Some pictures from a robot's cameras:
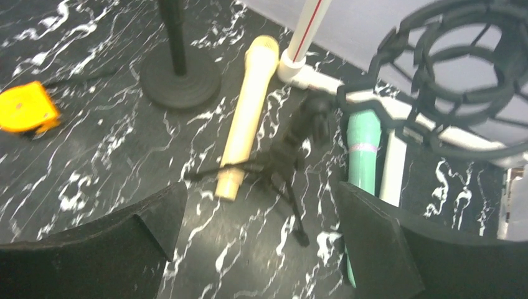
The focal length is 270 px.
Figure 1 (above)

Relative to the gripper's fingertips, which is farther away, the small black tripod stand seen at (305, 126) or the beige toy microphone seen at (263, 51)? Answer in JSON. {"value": "beige toy microphone"}
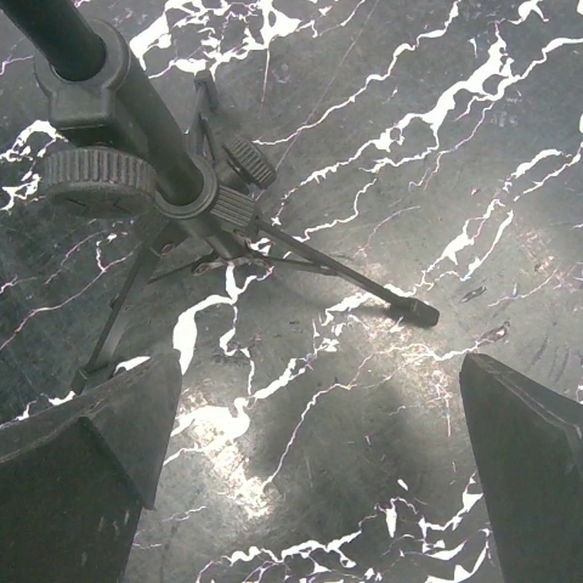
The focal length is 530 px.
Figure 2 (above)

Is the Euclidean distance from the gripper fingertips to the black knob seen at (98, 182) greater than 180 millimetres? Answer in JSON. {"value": false}
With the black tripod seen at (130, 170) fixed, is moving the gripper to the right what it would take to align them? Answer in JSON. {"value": false}
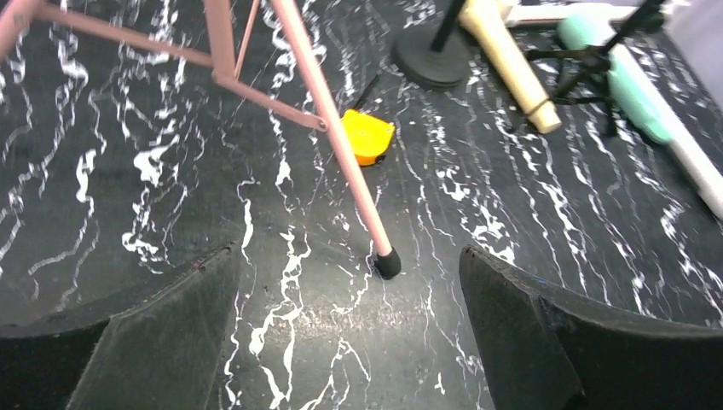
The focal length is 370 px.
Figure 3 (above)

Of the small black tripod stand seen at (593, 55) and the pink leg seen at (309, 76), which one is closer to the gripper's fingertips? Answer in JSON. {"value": "pink leg"}
